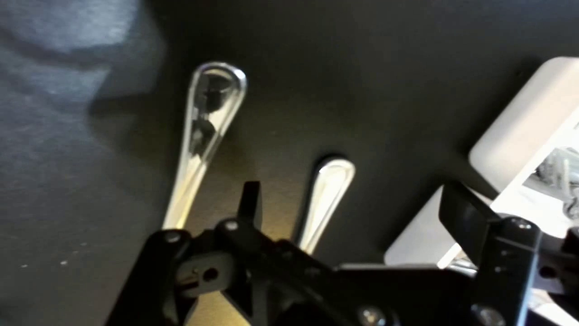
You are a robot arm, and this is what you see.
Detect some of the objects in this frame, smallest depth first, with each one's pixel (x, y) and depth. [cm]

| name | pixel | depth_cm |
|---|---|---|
| silver metal spoon | [217, 91] | 14.7 |
| white plastic container | [543, 116] | 17.4 |
| silver metal spoon | [332, 178] | 19.0 |

